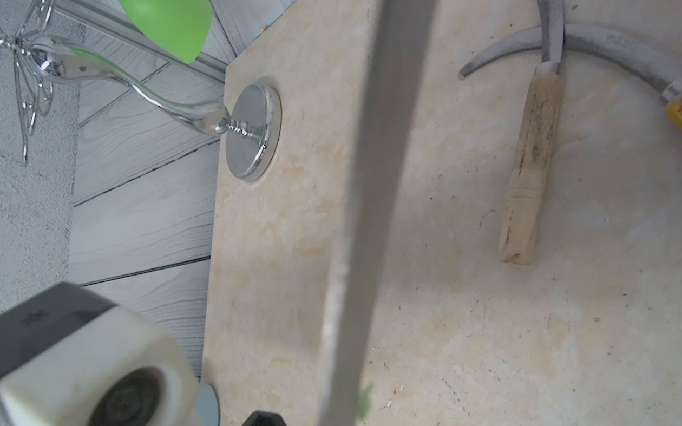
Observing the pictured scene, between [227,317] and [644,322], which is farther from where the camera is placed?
[227,317]

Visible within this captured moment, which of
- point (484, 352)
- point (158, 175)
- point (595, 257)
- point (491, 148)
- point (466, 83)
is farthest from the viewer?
point (158, 175)

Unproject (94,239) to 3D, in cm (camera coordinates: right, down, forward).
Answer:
(-40.7, 4.3, 59.2)

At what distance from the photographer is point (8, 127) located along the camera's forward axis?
552mm

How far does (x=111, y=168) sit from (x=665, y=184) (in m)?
0.706

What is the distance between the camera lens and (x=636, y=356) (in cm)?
21.2

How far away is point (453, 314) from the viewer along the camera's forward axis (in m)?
0.302

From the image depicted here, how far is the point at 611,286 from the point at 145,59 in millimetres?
756

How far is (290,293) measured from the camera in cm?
47.6

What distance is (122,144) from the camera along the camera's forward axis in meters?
0.636

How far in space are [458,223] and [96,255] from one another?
577mm

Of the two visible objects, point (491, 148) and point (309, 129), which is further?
point (309, 129)

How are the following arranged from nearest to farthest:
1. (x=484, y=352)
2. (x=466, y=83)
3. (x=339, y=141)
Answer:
1. (x=484, y=352)
2. (x=466, y=83)
3. (x=339, y=141)

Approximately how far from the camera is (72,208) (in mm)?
586

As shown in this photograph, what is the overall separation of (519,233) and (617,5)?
0.151 meters

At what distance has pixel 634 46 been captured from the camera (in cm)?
24.5

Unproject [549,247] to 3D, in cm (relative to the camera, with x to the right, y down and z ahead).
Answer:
(14.7, 2.4, 25.9)

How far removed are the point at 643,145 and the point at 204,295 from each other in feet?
2.228

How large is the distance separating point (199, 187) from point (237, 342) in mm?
302

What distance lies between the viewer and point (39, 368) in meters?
0.065

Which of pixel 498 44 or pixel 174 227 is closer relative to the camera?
pixel 498 44

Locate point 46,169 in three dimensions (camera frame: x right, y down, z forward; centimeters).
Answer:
(-45.9, -6.0, 57.2)

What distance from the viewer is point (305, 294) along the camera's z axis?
453 millimetres
